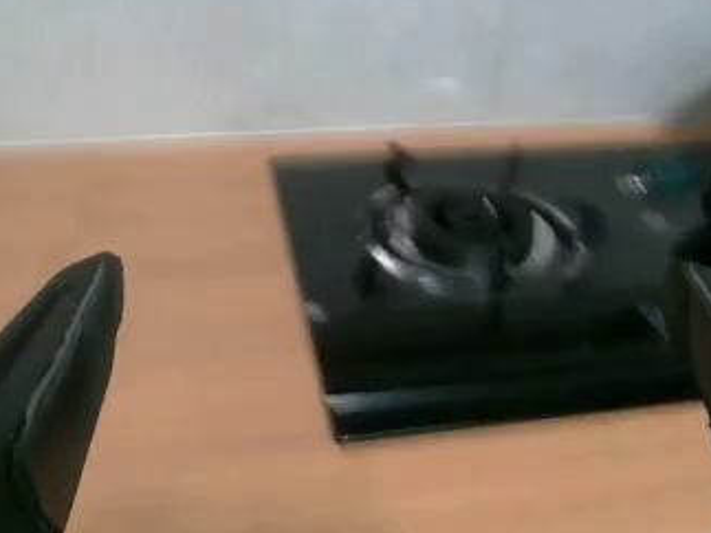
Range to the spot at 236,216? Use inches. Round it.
It's 27 inches away.
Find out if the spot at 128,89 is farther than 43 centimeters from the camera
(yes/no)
yes
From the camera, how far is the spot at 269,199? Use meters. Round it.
Its depth is about 0.71 meters.
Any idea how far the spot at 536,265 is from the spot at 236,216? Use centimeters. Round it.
About 28 centimeters, straight-line.
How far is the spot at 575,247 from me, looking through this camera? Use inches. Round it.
26 inches.
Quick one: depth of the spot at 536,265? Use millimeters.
The spot at 536,265 sits about 643 millimeters away.
